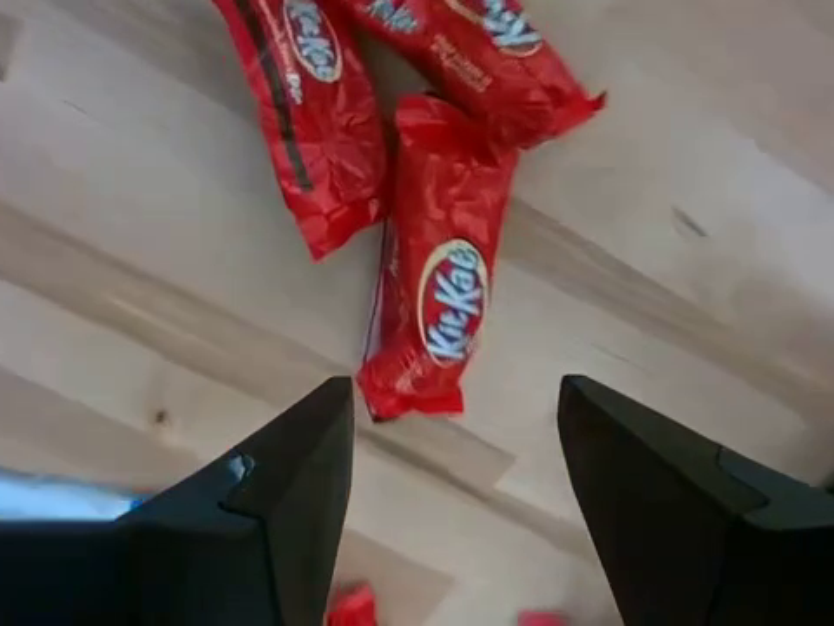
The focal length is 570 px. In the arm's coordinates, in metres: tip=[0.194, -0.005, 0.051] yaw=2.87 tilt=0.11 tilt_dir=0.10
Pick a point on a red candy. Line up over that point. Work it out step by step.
Red candy: pixel (433, 286)
Spot straight below the gripper: (476, 319)
Gap right in the picture ~ -0.011 m
Gap up in the picture ~ 0.009 m
Picture right, in the arm's axes = (cos(yaw), sin(yaw)) = (cos(2.87), sin(2.87)) = (-0.963, 0.268)
Picture up, in the arm's axes = (-sin(yaw), cos(yaw)) = (-0.268, -0.963)
Move = gap right * picture right + gap up * picture up = -0.011 * (-0.963, 0.268) + 0.009 * (-0.268, -0.963) = (0.008, -0.012) m
Target = tip + move = (0.194, -0.005) + (0.008, -0.012) = (0.202, -0.017) m
Distance to move = sqrt(0.008**2 + (-0.012)**2) = 0.014 m
Lined up before the move (within 0.02 m)? 0.014 < 0.02, so yes
